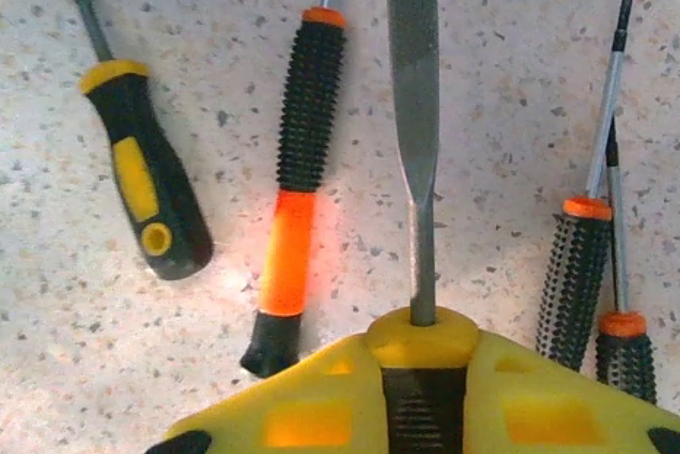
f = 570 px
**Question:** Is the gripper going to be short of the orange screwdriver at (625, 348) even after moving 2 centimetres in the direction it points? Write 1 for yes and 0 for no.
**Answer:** 1

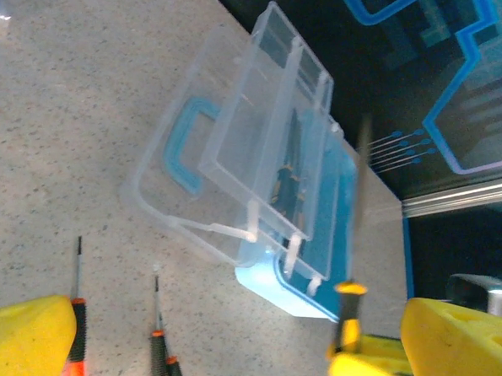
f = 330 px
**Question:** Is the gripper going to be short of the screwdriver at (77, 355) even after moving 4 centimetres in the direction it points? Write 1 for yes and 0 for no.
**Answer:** 1

